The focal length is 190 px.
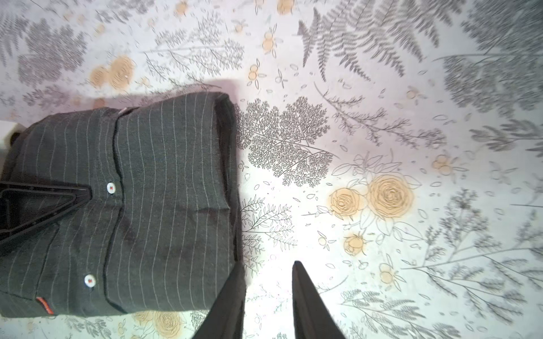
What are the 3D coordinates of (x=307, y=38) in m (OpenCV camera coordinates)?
(0.042, -0.129, 0.208)

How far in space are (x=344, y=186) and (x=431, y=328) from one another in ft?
0.449

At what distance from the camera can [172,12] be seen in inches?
9.91

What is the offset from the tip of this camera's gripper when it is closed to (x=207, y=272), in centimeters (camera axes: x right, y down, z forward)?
(-5.9, 4.7, 9.1)

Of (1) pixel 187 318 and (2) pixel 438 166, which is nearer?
(2) pixel 438 166

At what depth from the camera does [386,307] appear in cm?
17.9

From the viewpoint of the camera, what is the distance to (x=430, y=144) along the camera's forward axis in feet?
0.579

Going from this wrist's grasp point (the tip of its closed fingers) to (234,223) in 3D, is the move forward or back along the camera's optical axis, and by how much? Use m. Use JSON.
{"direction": "forward", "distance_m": 0.104}

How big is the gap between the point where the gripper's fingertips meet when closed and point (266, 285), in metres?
0.133

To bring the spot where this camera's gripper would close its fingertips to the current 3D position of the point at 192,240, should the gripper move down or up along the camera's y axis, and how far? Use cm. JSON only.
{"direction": "down", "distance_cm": 2.1}

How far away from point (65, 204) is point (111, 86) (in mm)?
161

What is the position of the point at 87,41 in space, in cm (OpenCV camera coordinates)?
(-27.3, -17.4, 28.6)

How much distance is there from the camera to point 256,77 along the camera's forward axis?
220mm

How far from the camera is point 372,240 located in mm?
184

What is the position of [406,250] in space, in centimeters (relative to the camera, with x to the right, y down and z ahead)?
(12.8, 7.5, 17.7)

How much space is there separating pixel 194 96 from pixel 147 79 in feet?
0.397

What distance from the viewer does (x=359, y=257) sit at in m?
0.186

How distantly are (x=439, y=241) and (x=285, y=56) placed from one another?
0.742 ft

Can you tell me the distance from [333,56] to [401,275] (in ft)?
0.693

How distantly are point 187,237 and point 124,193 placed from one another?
8.8 centimetres

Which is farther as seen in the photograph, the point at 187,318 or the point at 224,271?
the point at 187,318

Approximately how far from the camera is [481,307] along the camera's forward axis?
0.532 feet

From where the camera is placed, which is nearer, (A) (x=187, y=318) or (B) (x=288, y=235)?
(B) (x=288, y=235)

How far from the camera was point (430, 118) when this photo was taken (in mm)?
177

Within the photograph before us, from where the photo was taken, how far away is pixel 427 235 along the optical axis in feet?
0.570
